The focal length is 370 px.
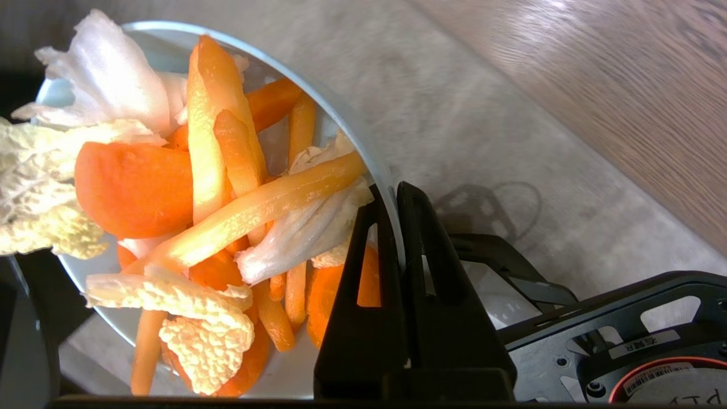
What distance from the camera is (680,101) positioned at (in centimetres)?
61.1

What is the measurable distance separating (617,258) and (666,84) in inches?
13.23

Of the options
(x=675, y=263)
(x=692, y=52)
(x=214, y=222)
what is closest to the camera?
(x=214, y=222)

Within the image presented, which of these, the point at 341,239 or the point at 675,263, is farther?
the point at 675,263

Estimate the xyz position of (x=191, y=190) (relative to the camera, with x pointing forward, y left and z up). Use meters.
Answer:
(0.114, 0.055, 0.005)

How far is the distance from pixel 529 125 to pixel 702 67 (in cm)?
26.9

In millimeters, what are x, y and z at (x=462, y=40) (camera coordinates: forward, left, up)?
(652, -174, 301)

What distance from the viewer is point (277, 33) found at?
2.363 feet

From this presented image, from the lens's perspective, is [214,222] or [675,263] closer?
[214,222]

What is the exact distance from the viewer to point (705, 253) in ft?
2.251

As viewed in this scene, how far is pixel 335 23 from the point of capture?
2.257ft

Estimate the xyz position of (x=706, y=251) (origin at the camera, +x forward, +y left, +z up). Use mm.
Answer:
(684, -647, -83)

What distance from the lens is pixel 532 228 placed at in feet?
2.474

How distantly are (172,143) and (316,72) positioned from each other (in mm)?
658

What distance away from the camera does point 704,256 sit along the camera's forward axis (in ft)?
2.257

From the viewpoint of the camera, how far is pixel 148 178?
4.26 inches

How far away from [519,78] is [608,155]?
0.724ft

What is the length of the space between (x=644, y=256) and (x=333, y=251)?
823 mm

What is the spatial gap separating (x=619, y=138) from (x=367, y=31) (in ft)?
1.643

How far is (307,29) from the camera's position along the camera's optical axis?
70.4 cm

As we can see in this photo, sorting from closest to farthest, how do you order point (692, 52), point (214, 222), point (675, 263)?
point (214, 222)
point (692, 52)
point (675, 263)

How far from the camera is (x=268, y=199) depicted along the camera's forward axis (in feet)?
0.362

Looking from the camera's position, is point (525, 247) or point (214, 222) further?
point (525, 247)
